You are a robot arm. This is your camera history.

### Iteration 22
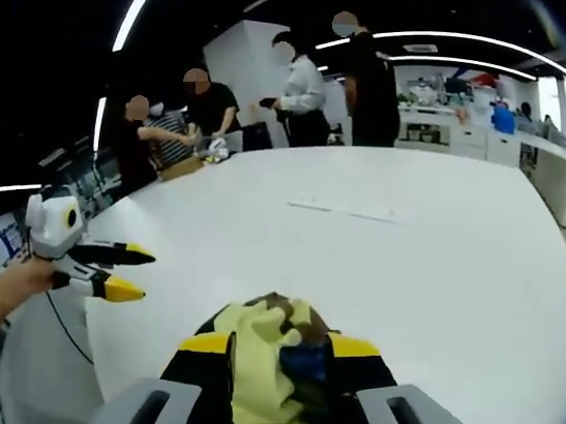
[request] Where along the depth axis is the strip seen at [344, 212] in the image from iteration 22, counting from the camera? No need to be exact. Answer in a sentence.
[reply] It's 47 cm away.

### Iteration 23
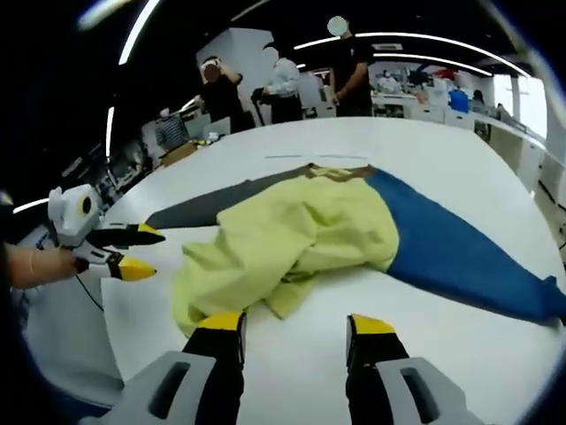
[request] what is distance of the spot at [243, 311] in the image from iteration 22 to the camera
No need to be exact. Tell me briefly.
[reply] Close to 21 cm.

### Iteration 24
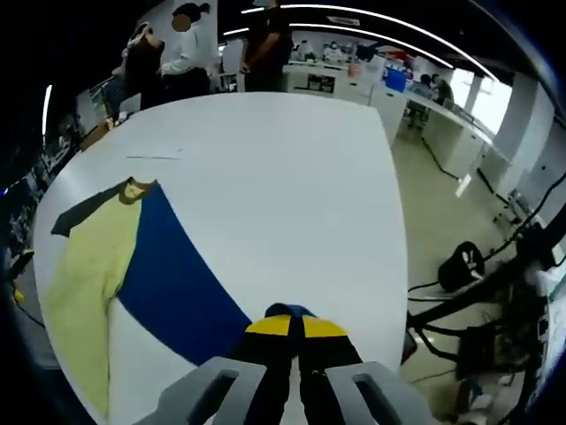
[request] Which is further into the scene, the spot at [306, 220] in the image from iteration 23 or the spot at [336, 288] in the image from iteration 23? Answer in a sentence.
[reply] The farther one is the spot at [306, 220] in the image from iteration 23.
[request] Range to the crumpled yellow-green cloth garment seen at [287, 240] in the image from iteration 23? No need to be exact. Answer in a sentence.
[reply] I'd say 18 cm.
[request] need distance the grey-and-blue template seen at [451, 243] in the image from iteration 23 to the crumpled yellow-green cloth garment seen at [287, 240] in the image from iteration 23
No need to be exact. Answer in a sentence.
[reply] It's about 19 cm.
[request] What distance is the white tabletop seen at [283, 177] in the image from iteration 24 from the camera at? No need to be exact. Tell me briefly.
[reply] 30 cm or so.
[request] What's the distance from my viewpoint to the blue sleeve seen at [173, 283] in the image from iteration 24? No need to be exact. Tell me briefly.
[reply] About 19 cm from the camera.
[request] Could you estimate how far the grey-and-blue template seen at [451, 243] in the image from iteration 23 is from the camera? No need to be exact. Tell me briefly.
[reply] 16 cm or so.
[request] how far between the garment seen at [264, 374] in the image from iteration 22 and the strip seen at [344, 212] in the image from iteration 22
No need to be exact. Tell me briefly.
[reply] About 39 cm, straight-line.
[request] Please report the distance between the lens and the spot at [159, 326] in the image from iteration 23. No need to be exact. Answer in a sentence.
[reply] It's 16 cm away.
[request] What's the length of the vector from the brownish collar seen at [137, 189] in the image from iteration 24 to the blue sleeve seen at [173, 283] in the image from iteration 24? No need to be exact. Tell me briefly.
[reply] Just about 24 cm.
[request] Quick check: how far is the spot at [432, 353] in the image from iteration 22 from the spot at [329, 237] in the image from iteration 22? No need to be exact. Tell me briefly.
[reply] approx 27 cm
